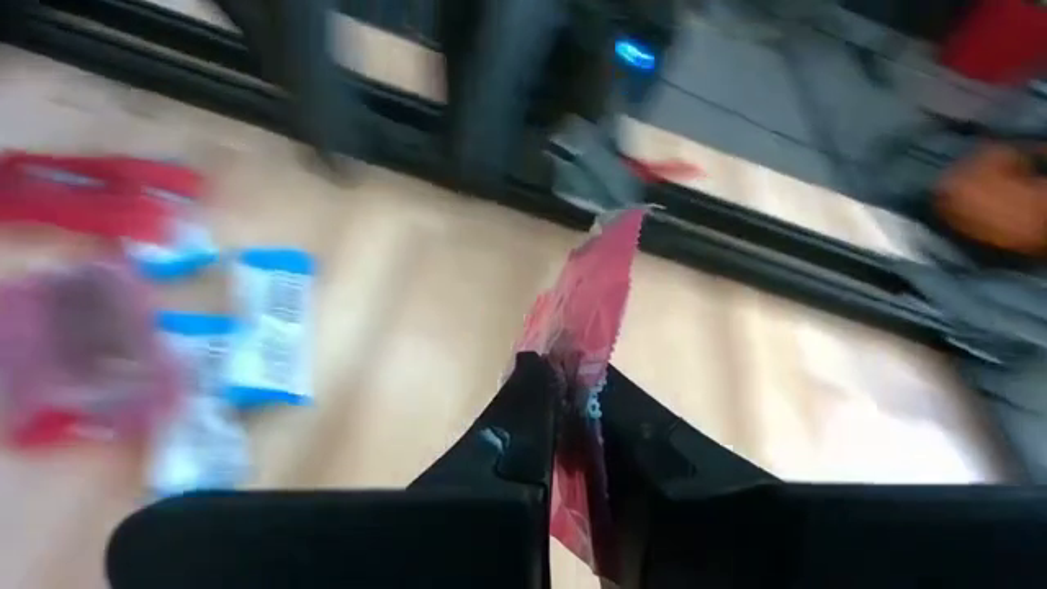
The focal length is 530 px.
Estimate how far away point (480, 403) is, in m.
0.271
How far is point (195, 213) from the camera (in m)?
0.292
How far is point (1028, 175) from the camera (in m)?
2.076
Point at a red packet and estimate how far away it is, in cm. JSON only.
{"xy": [573, 324], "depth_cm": 10.0}
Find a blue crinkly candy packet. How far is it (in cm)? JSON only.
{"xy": [270, 367], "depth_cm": 24.1}
